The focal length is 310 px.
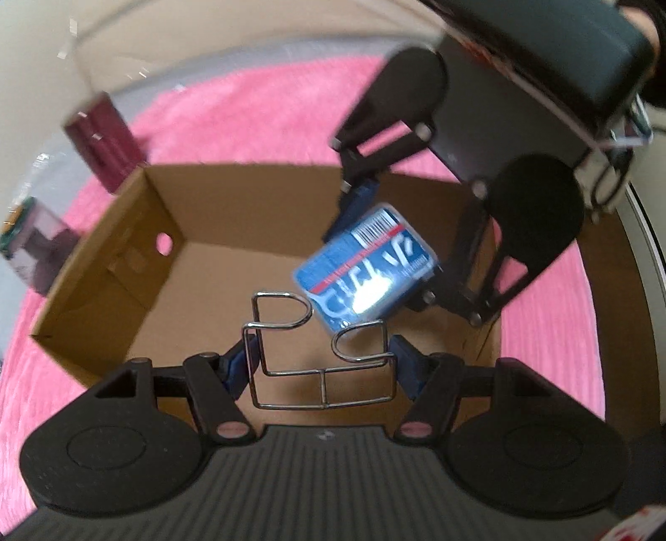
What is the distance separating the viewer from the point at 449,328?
271 mm

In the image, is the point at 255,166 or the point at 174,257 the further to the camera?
the point at 174,257

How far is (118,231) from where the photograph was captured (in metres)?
0.26

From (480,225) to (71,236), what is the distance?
54.5 cm

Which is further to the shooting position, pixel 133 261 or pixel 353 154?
pixel 133 261

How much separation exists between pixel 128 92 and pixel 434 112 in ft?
4.33

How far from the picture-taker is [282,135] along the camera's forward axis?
0.47 metres

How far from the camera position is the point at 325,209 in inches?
10.81

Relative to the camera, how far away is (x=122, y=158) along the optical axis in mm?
466

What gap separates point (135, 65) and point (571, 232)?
1388mm

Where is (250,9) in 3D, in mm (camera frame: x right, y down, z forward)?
(-247, -804, 686)

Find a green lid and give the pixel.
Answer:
[10,239]

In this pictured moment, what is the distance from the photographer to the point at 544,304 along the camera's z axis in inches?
10.47

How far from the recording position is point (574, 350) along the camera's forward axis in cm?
23.3

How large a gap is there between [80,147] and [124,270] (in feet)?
1.17

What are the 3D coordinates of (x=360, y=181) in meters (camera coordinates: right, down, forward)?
(0.017, -0.053, 0.181)

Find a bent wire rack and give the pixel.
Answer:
(276,325)

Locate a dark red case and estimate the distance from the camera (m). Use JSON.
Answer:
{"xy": [102, 145], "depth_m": 0.422}

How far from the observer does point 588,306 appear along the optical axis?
256 millimetres

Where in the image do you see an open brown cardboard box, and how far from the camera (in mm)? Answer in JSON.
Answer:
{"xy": [136, 233], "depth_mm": 287}

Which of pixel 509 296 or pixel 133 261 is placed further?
pixel 133 261
